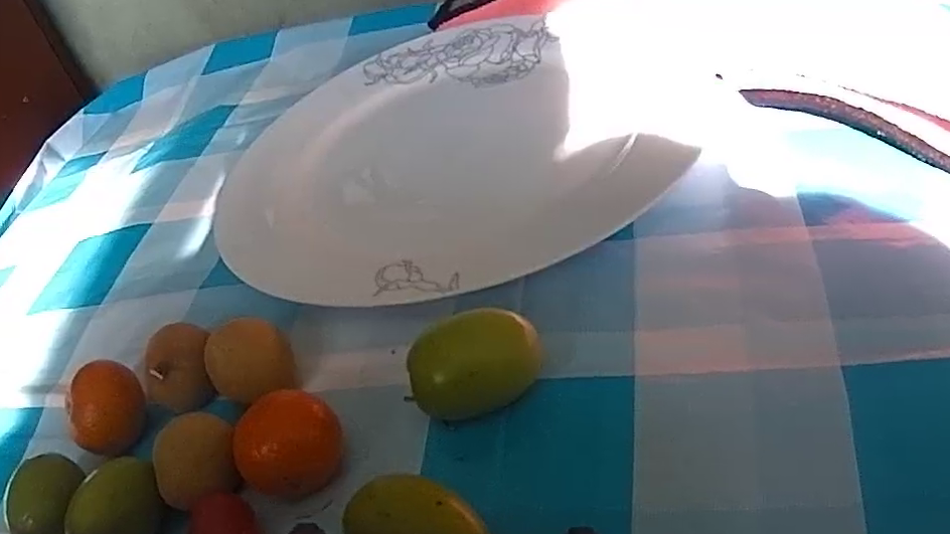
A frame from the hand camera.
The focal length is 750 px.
[request] Starting a slow upward pan at the bottom of the picture, which would a viewer see before the other: the green fruit at (x=479, y=359) or the yellow-green fruit at (x=116, y=514)?
[reply] The yellow-green fruit.
[request] If an outpainting tool extended the scene outward past the green fruit at (x=479, y=359), away from the yellow-green fruit at (x=116, y=514), which border would grow, right or left?
[reply] Right.
[request] Listing them left to right as the camera sees them, which should I name first, the yellow-green fruit at (x=116, y=514) or the green fruit at (x=479, y=359)?
[reply] The yellow-green fruit.
[request] A scan reads the image's pixels row by row starting from the bottom. Which does it reach first, the green fruit at (x=479, y=359) or the yellow-green fruit at (x=116, y=514)?
[reply] The yellow-green fruit.
